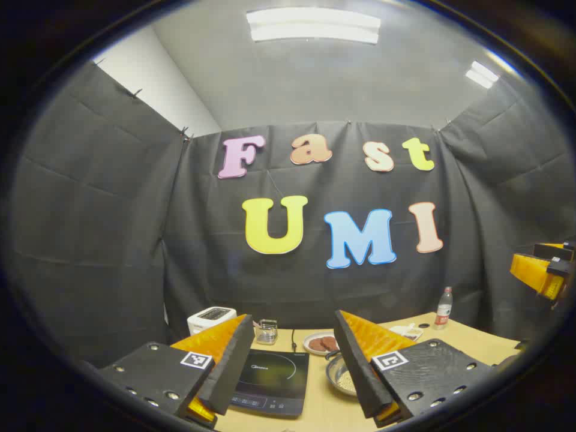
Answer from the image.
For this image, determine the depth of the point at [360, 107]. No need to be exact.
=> 224 cm
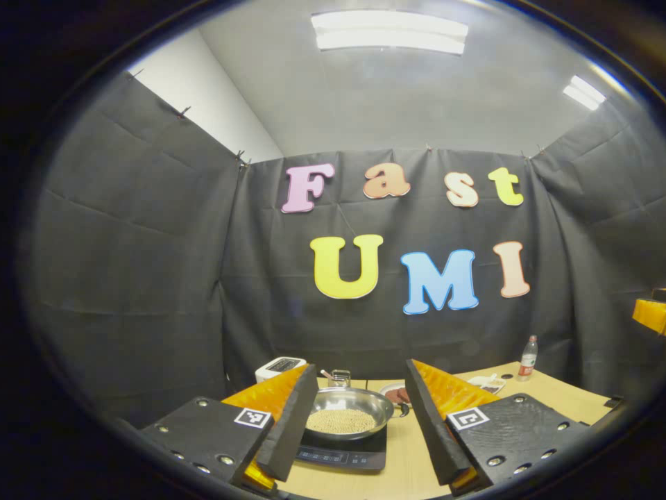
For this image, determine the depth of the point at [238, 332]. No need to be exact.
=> 105 cm
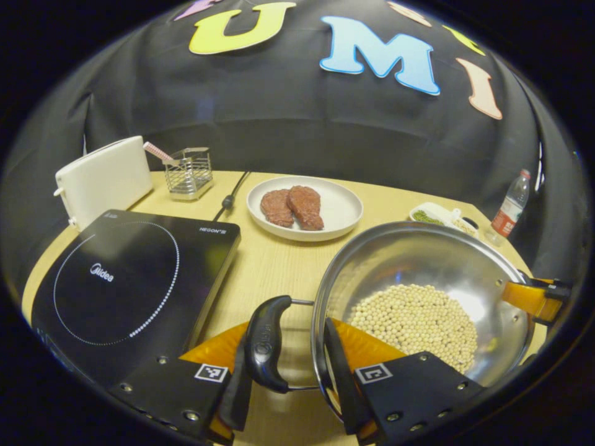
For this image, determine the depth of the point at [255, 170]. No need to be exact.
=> 58 cm
